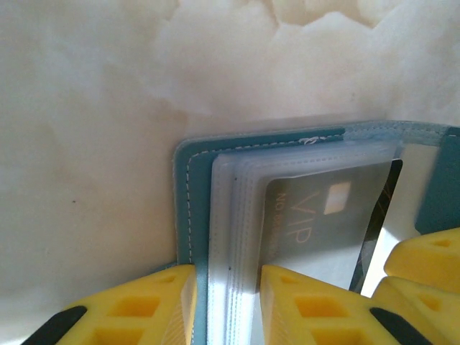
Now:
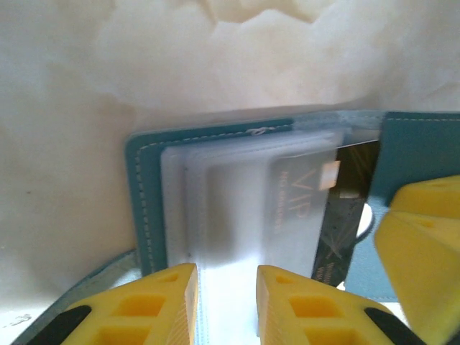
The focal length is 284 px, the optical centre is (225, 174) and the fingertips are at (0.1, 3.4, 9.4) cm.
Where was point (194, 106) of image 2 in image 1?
[249, 112]
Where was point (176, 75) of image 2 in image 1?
[234, 79]
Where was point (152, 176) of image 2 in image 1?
[200, 185]
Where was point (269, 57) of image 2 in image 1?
[327, 63]
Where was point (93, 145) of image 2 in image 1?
[143, 152]
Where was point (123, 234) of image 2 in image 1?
[165, 245]
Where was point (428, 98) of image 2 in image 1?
out of view
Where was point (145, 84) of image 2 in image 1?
[202, 88]
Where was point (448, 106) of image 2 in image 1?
out of view
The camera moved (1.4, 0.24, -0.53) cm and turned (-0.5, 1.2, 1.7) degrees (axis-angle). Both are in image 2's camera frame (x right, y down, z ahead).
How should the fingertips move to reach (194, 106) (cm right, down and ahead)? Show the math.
Match in image 1: (249, 112)
Lens distortion: small
Corrected for the turn = (249, 112) rotated by (0.5, -1.2, -1.7) degrees = (241, 109)
Disparity in x = 241 − 194 = 47 px
Pixels from centre = 241 − 225 = 16 px
Depth = (focal length × move right − pixels from centre × move ahead) ÷ disparity = (284 × 1.4 − 16 × (-0.53)) ÷ 47 = (397.6 − (-8.48)) ÷ 47 = 406.08 ÷ 47 = 8.6 cm
Right of the camera = (x − centre x) × depth ÷ focal length = (194 − 225) × 8.6 ÷ 284 = -0.9 cm
Down from the camera = (y − centre y) × depth ÷ focal length = (106 − 174) × 8.6 ÷ 284 = -2.1 cm
From the fingertips = (right, down, depth) − fingertips = (-0.9, -2.1, 8.6) − (0.1, 3.4, 9.4) = (-1.0, -5.5, -0.8) cm
Is that point where the fingertips would close? no
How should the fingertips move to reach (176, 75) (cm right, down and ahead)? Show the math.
Match in image 1: (234, 79)
Lens distortion: small
Corrected for the turn = (234, 79) rotated by (0.5, -1.2, -1.7) degrees = (225, 76)
Disparity in x = 225 − 176 = 49 px
Pixels from centre = 225 − 225 = 0 px
Depth = (focal length × move right − pixels from centre × move ahead) ÷ disparity = (284 × 1.4 − 0 × (-0.53)) ÷ 49 = (397.6 − 0) ÷ 49 = 397.6 ÷ 49 = 8.1 cm
Right of the camera = (x − centre x) × depth ÷ focal length = (176 − 225) × 8.1 ÷ 284 = -1.4 cm
Down from the camera = (y − centre y) × depth ÷ focal length = (75 − 174) × 8.1 ÷ 284 = -2.8 cm
From the fingertips = (right, down, depth) − fingertips = (-1.4, -2.8, 8.1) − (0.1, 3.4, 9.4) = (-1.5, -6.2, -1.3) cm
Is that point where the fingertips would close? no
